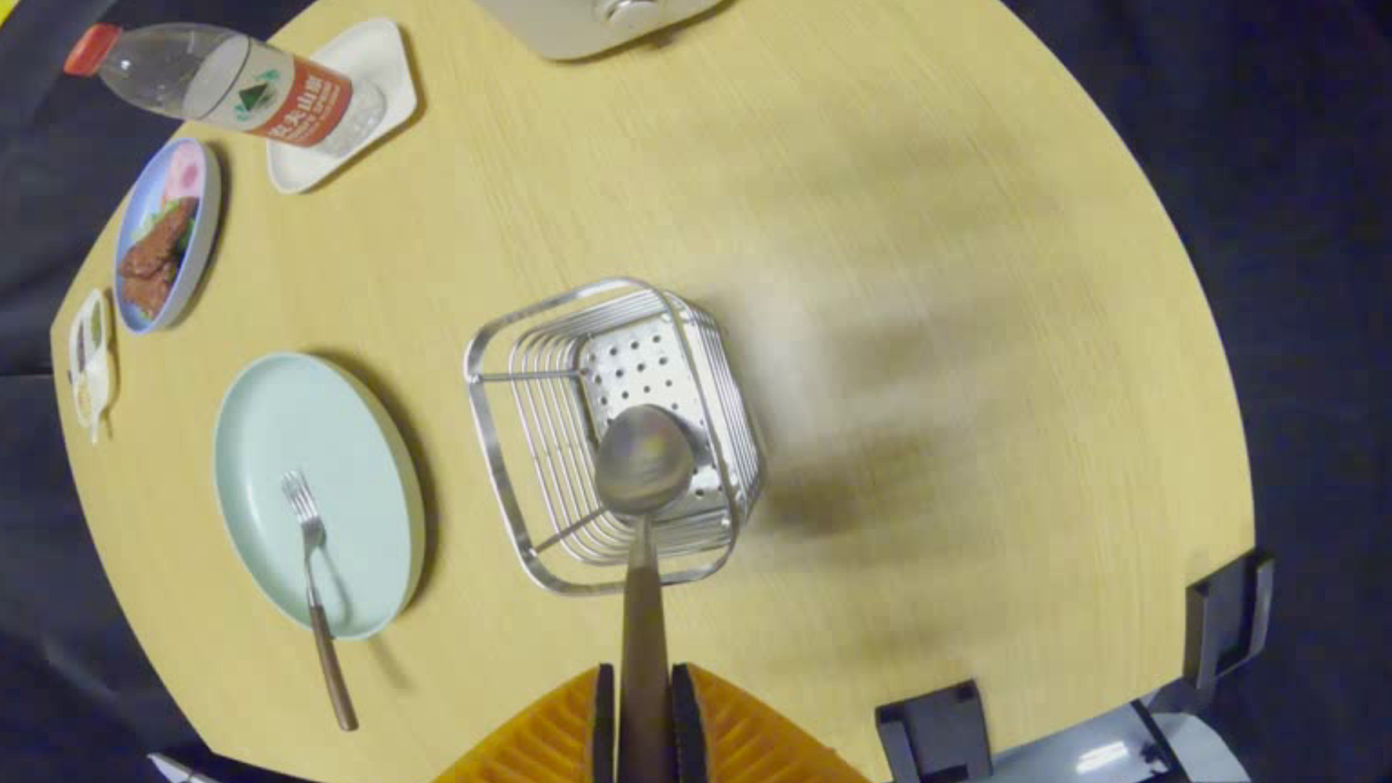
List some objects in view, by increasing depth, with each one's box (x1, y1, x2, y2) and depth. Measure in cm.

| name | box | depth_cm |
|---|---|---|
| metal wire basket | [464, 277, 763, 594] | 26.5 |
| small white object | [266, 18, 419, 194] | 29.5 |
| light green plate | [212, 353, 426, 640] | 32.3 |

